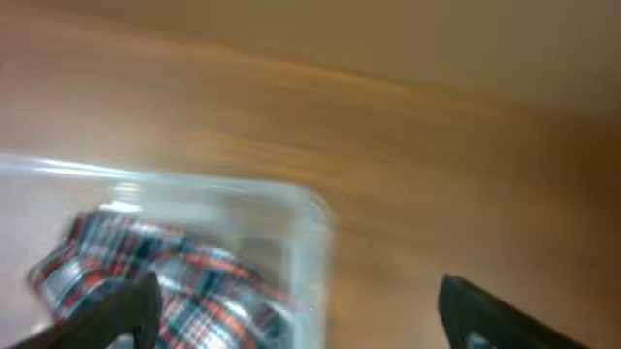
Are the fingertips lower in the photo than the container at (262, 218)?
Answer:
Yes.
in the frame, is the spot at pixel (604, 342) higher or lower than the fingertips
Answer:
In the frame, the spot at pixel (604, 342) appears lower than the fingertips.
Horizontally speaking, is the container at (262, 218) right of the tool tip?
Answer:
No
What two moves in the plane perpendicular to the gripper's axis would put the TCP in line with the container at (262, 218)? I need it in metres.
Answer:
Shift 0.05 metres to the left and 0.13 metres down.
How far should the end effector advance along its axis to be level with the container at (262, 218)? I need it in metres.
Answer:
0.24 metres or so.
